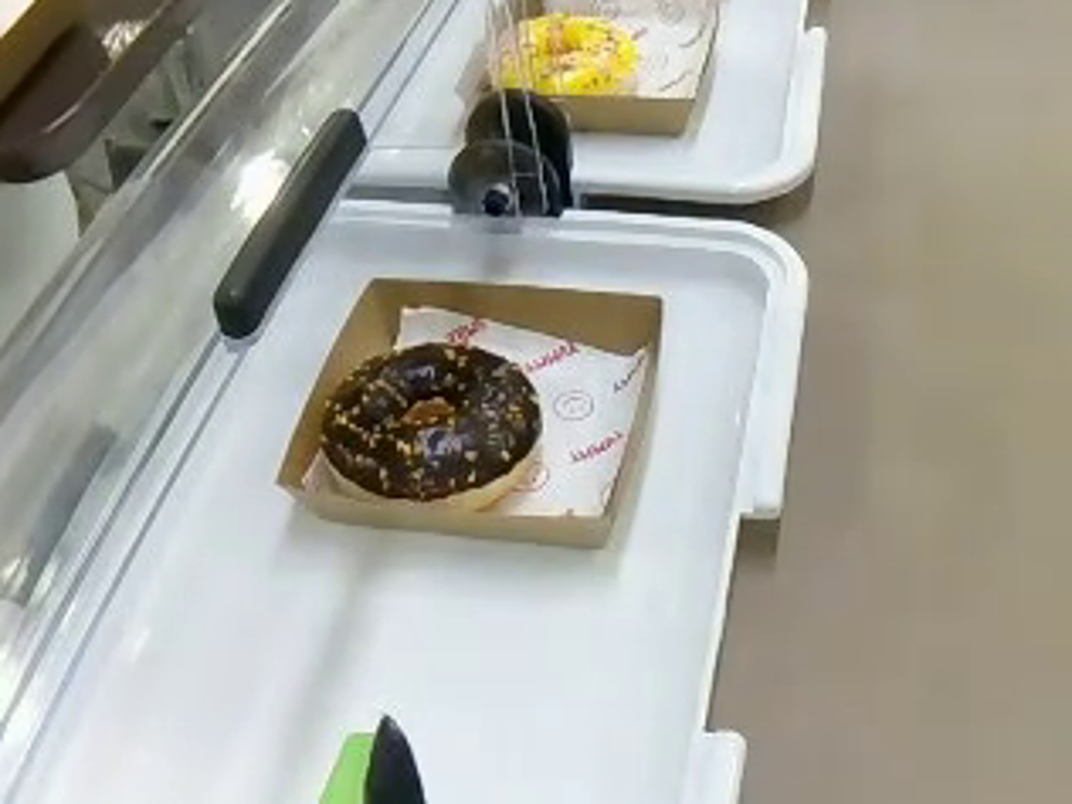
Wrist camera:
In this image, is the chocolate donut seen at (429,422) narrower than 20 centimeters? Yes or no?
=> Yes
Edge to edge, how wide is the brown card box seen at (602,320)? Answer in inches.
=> 5.9 inches
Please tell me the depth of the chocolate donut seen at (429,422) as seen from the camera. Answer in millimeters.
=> 511 millimeters
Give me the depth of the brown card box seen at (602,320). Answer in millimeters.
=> 561 millimeters
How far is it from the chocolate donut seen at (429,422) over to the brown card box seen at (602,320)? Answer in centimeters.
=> 9.7 centimeters
